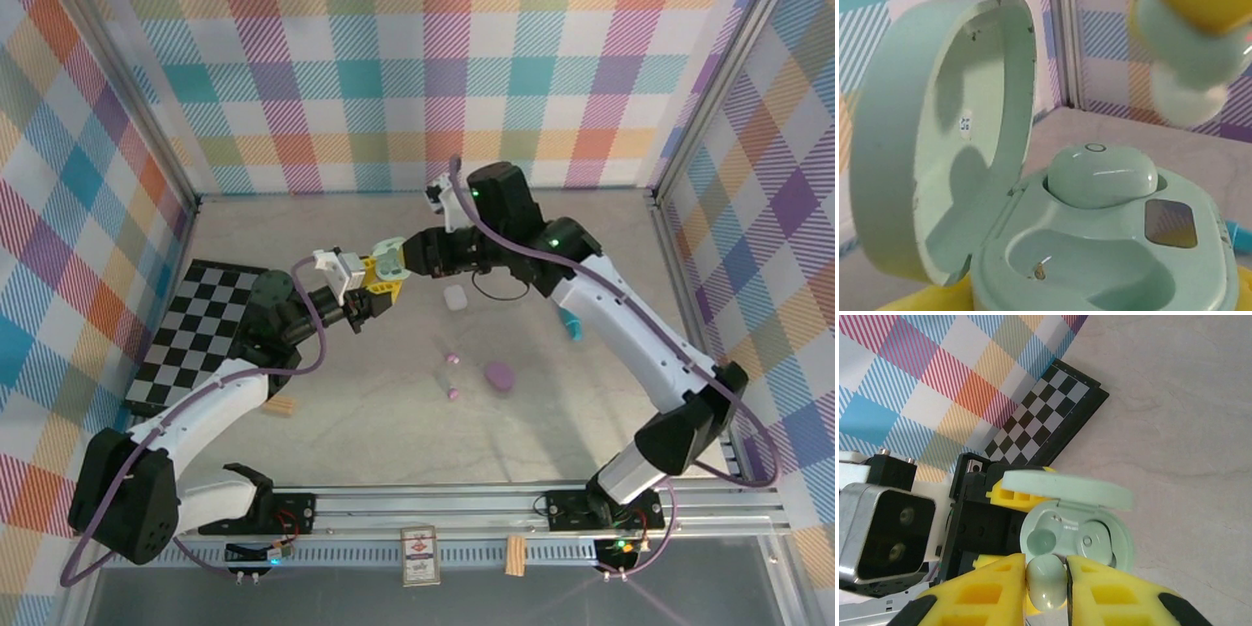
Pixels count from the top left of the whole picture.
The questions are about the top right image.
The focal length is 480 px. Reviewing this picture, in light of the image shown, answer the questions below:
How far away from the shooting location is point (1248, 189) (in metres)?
0.596

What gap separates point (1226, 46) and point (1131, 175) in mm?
28

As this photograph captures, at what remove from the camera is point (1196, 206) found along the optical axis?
0.084m

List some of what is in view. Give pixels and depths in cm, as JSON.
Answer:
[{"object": "empty socket", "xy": [1087, 268], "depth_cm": 7.2}]

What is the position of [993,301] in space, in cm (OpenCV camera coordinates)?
(-0.6, 1.9, 6.5)

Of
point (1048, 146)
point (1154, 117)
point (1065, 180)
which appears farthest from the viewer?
point (1154, 117)

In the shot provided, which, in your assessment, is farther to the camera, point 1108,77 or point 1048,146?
point 1108,77

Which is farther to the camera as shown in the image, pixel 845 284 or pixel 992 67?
pixel 845 284

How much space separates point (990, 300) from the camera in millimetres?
65

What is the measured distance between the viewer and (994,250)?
0.237 ft

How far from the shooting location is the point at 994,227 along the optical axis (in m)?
0.080

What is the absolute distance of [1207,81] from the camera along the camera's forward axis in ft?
0.255

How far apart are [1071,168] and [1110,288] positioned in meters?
0.025

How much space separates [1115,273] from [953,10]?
0.143 ft

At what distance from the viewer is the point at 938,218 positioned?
8.0 cm

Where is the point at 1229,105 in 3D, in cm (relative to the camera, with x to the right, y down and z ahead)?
(30.7, -8.2, 76.8)

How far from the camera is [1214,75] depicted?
3.02 inches

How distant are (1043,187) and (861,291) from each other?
1.640 feet
